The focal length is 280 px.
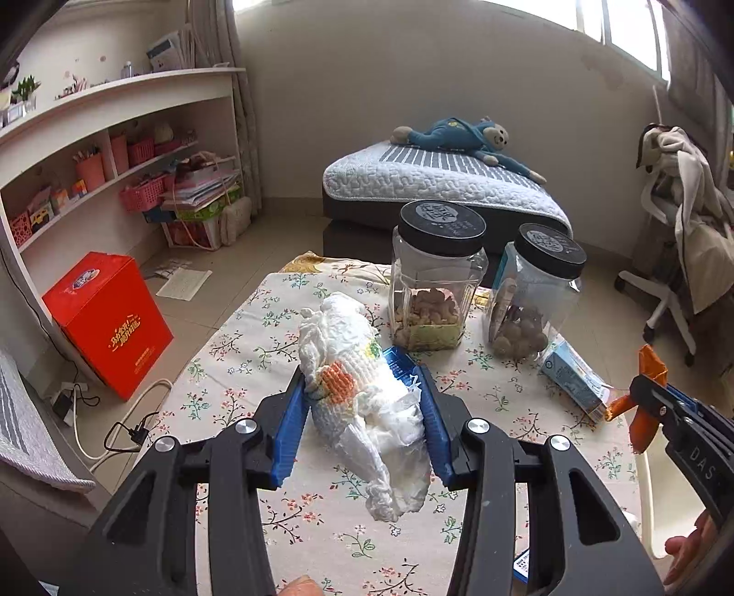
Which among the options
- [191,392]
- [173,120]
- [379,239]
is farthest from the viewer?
[173,120]

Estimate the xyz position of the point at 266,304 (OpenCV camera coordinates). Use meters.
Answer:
(-0.144, 0.001, 0.416)

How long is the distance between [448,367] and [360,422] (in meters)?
0.265

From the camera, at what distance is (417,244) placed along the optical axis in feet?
0.860

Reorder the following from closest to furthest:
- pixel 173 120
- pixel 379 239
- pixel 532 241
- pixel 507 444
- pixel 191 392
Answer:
pixel 507 444
pixel 532 241
pixel 191 392
pixel 379 239
pixel 173 120

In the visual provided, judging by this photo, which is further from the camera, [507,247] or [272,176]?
[272,176]

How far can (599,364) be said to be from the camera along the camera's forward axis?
0.616 m

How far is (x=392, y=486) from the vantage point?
0.266 ft

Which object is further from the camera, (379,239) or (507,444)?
(379,239)

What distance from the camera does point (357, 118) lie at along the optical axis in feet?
3.128

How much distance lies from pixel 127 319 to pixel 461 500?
0.762m

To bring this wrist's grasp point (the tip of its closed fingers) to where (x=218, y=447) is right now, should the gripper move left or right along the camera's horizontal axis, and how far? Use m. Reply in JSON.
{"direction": "left", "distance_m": 0.040}

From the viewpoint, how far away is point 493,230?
528 millimetres

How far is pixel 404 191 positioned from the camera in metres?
0.547

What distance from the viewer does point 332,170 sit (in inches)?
23.63

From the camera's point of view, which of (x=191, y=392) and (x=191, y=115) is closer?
(x=191, y=392)

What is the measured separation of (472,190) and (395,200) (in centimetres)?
16.2

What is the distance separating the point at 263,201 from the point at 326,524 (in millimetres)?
1348

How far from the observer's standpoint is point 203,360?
33.7 cm

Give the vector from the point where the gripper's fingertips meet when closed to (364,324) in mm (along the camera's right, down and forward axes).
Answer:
(2, -26, -12)

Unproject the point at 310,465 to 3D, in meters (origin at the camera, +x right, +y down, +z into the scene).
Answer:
(-0.050, 0.158, 0.242)

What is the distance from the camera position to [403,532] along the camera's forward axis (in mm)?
191

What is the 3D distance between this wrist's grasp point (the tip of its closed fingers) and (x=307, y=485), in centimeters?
17.5

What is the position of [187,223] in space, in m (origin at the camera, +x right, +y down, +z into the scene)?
(-0.736, -0.340, 1.001)

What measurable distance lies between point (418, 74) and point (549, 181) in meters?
0.683

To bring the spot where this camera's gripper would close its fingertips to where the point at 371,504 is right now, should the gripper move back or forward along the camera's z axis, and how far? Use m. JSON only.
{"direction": "back", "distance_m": 0.053}

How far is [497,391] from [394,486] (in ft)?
0.881
